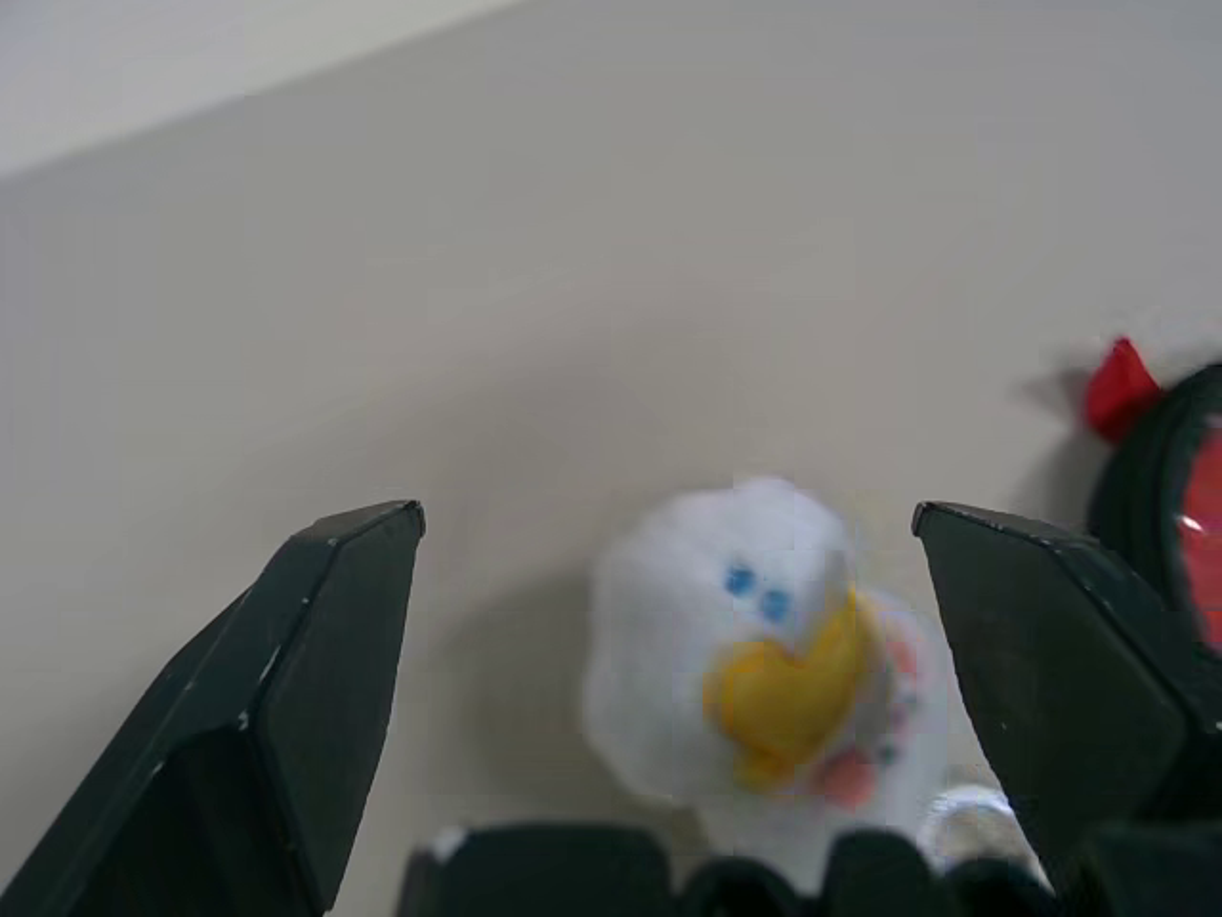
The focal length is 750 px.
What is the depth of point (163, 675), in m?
0.063
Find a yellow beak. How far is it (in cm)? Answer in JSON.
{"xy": [778, 702], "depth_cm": 11.5}
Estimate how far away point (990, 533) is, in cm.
8.8
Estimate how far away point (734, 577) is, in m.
0.123
